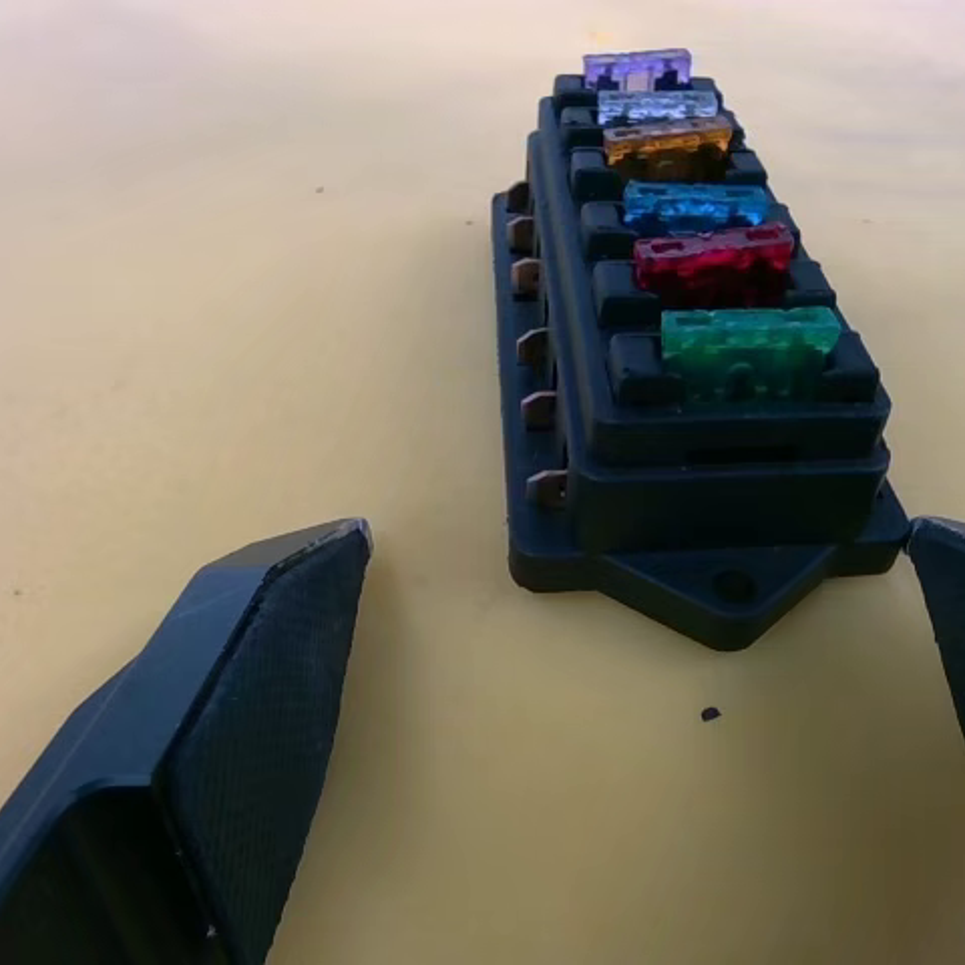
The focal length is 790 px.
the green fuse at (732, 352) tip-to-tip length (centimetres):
2.0
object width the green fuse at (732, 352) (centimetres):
1.1
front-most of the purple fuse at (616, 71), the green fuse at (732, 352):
green fuse
